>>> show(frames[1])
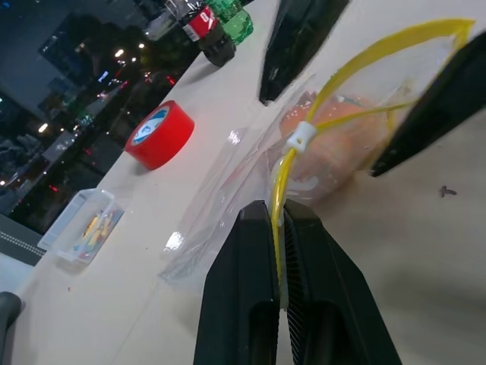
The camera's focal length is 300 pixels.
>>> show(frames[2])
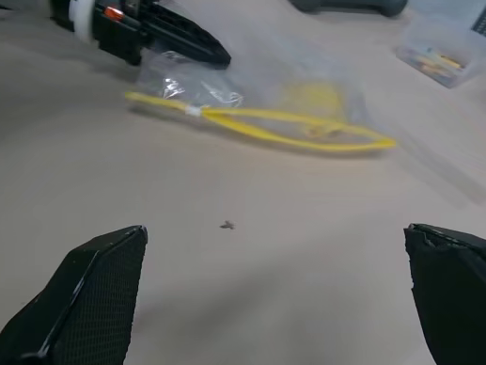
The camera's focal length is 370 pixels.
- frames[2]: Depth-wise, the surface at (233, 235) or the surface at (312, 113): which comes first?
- The surface at (233, 235).
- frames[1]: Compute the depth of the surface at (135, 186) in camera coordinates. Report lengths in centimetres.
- 46.3 centimetres.
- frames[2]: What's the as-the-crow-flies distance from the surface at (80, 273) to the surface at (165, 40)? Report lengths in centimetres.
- 25.4 centimetres.
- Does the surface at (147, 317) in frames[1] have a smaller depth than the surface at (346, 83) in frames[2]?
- Yes.
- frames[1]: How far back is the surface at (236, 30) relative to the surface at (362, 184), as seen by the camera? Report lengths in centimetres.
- 37.2 centimetres.
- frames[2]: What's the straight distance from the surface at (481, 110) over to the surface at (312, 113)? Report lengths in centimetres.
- 26.3 centimetres.
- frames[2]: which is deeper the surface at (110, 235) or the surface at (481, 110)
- The surface at (481, 110).
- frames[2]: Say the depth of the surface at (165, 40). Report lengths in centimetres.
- 28.7 centimetres.
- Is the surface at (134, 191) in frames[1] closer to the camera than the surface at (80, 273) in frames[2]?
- No.
